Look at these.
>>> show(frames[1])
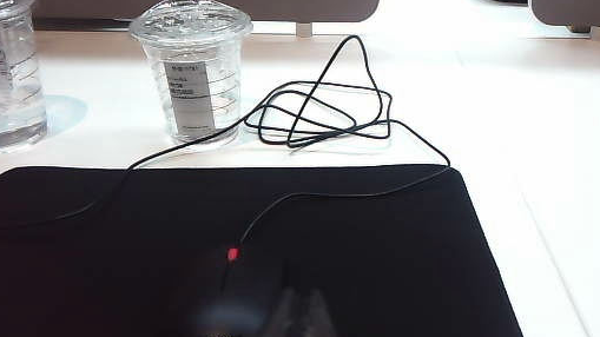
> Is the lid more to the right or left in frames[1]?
Left
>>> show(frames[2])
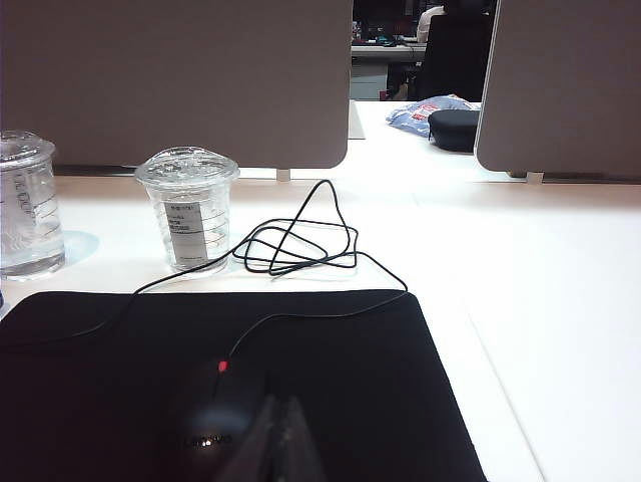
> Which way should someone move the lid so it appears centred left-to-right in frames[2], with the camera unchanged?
Right
